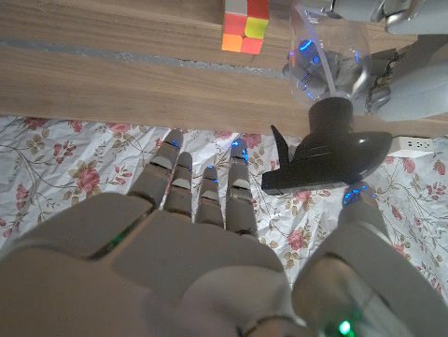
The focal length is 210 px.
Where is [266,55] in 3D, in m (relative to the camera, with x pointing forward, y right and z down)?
(0.342, 0.071, -0.169)

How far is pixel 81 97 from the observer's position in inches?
18.63

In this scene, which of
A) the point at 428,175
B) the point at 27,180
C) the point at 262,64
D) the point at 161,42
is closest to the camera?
the point at 161,42

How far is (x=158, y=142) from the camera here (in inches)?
23.73

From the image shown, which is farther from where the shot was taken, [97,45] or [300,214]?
[300,214]

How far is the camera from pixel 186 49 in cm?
33.7

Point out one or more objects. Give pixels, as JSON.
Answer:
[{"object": "bottle", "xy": [325, 56]}, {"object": "sprayer", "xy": [329, 155]}]

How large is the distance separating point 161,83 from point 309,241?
1.673 ft

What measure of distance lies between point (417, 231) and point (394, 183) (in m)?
0.155

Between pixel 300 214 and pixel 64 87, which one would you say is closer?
pixel 64 87

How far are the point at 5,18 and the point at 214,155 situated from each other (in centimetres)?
43.0

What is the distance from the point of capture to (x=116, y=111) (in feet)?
1.736

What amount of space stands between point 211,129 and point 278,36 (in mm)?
338

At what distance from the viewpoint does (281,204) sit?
1.910ft

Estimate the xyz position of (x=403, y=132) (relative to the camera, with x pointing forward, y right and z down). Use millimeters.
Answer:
(614, 563, -104)

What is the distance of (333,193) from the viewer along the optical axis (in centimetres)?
59.4

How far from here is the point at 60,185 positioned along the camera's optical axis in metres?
0.555

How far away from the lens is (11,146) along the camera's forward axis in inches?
22.27
